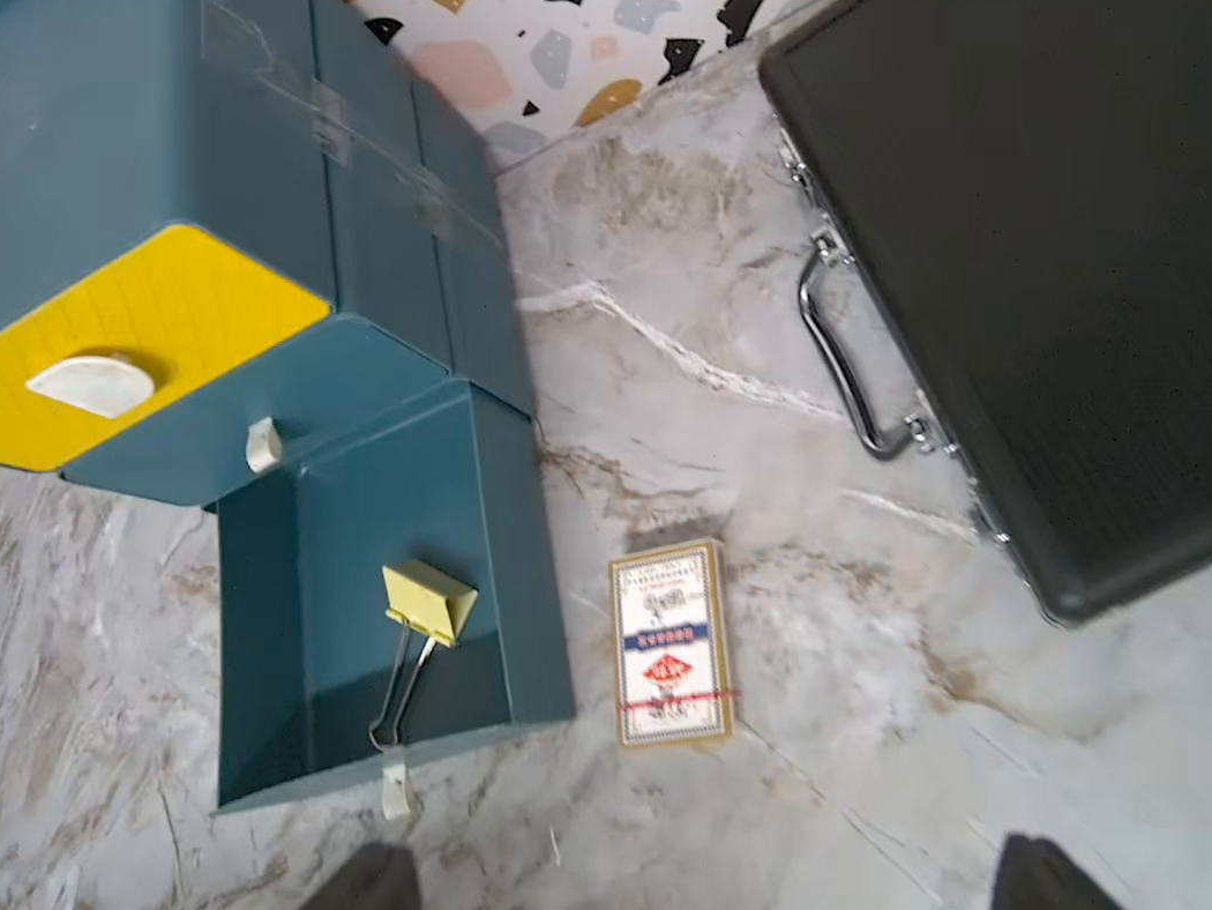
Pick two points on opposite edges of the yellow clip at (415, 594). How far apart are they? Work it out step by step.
Actual size ≈ 5.3 cm
Edge pixels: (383, 578), (465, 620)
Size in pixels = √((465 − 383)² + (620 − 578)²) = 92 px
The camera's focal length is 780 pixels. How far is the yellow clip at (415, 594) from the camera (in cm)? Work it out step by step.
Depth = focal length × actual size / size in pixels = 780 × 5.3 / 92 = 44.9 cm
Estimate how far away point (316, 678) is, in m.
0.47
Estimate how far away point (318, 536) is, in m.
0.50
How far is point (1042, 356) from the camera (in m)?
0.30
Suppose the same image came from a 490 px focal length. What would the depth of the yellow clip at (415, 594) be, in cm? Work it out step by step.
Depth = focal length × actual size / size in pixels = 490 × 5.3 / 92 = 28.2 cm
